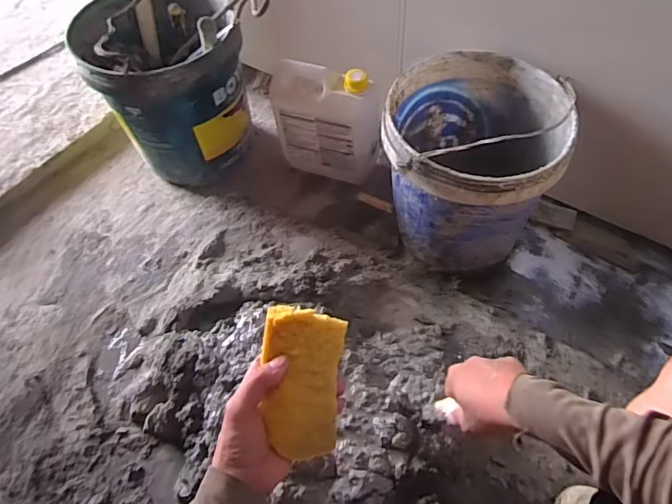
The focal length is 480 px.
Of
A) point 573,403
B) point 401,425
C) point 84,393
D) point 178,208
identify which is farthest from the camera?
point 178,208

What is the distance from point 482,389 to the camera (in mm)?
466

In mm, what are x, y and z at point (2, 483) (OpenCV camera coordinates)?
(-493, 345, 755)

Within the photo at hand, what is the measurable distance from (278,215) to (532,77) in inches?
22.23

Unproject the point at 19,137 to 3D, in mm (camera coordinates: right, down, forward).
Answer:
(-722, -264, 1161)

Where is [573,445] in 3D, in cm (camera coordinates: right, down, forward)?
(21.2, 17.2, 41.4)

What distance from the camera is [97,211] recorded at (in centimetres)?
108.2

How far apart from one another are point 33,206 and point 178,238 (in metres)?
0.33

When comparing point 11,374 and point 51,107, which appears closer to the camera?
point 11,374

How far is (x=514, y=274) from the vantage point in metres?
0.93

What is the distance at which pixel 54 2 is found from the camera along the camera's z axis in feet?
4.86

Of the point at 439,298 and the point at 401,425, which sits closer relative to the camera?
the point at 401,425

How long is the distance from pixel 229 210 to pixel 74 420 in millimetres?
478

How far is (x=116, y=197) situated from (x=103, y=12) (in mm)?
372

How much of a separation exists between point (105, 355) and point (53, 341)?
0.396 feet

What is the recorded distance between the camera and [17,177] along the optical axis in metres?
1.10

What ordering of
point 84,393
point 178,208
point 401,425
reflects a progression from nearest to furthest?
point 401,425 < point 84,393 < point 178,208

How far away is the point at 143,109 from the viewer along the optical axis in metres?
0.91

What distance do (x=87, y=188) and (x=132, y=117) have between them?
0.27 meters

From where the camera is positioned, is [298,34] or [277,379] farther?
[298,34]

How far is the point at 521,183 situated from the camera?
0.68 metres

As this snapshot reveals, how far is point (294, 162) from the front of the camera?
1.10 m

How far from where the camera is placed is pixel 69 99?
1224mm
